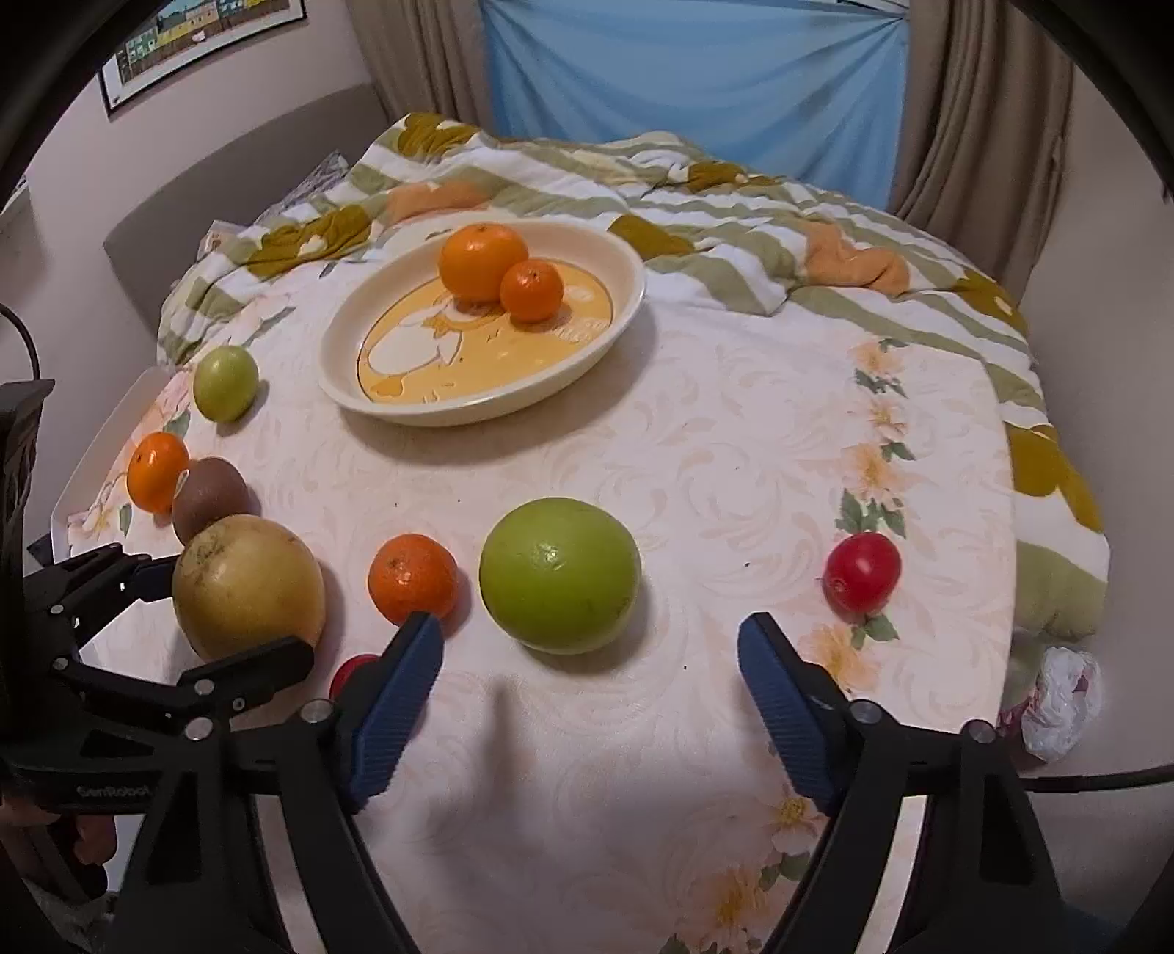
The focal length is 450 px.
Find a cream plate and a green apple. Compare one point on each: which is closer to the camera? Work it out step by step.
Cream plate: pixel (401, 356), depth ≈ 25.1 cm
Green apple: pixel (560, 564), depth ≈ 12.8 cm
Depths: 12.8 < 25.1
Closer to the camera: green apple
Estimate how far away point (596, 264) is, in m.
0.268
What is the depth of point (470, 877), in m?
0.115
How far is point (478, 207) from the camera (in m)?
0.779
